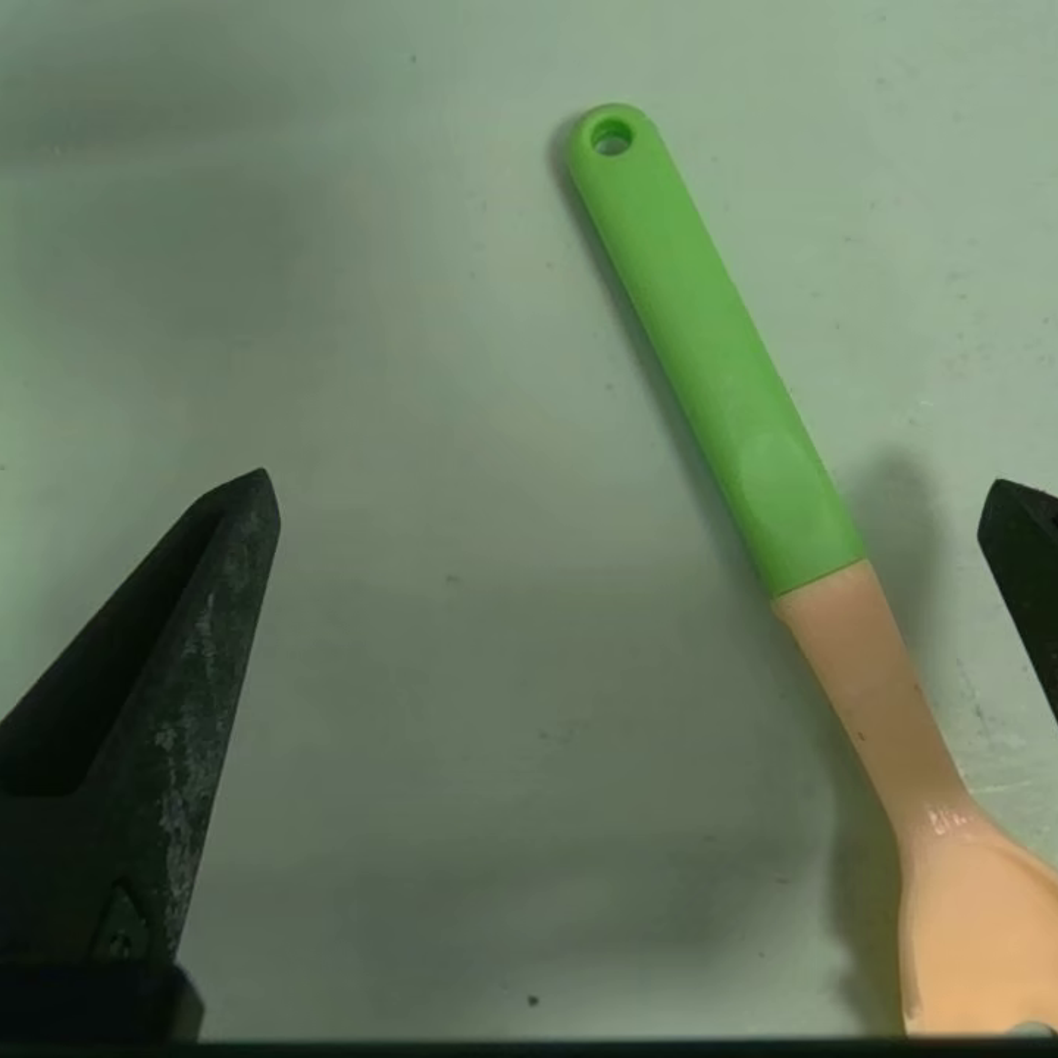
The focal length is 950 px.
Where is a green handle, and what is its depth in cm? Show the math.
Position in the image: (704, 335)
Opposite edges: (597, 109), (820, 576)
Apparent size = sqrt((820 - 597)**2 + (576 - 109)**2) = 518 px
Actual size ~ 7.5 cm
Distance = focal length * actual size / apparent size = 950 * 7.5 / 518 = 13.8 cm
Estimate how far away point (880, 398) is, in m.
0.144
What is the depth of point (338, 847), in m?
0.145
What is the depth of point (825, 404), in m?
0.145
